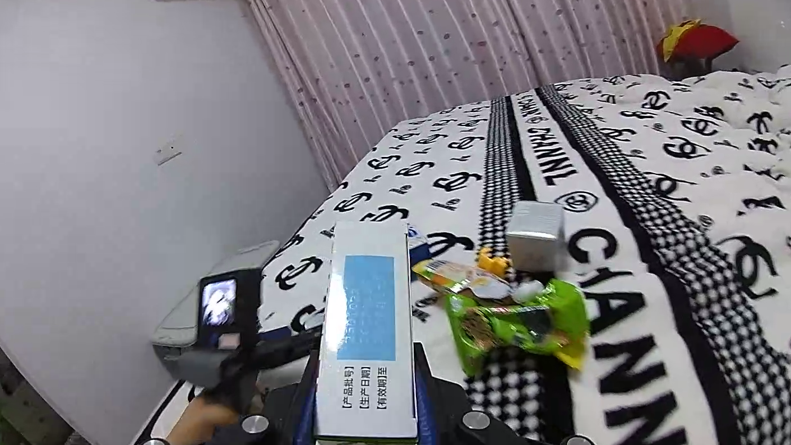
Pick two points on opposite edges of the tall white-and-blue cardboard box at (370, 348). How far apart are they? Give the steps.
True span ≈ 2.9 cm
Opposite edges: (320, 348), (412, 348)
Span in the image = 412 − 320 = 92 px
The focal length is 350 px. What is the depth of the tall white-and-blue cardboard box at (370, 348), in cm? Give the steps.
Distance from the camera = focal length × true span ÷ span in the image = 350 × 2.9 ÷ 92 = 11.0 cm
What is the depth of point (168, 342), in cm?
116.2
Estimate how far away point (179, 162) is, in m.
1.523
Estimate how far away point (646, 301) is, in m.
0.261
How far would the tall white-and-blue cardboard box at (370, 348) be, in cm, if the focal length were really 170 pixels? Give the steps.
Distance from the camera = focal length × true span ÷ span in the image = 170 × 2.9 ÷ 92 = 5.4 cm
